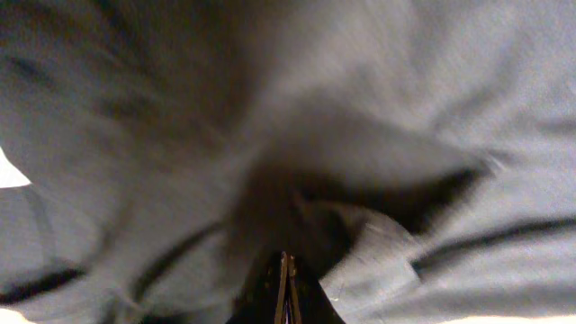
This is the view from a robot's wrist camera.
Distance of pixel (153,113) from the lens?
11.0 centimeters

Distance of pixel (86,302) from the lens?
15.7 centimeters

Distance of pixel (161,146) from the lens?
11.9 centimeters

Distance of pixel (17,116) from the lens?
10.3 centimeters

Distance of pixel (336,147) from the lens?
12.5 centimeters

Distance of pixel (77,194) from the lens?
12.5 centimeters

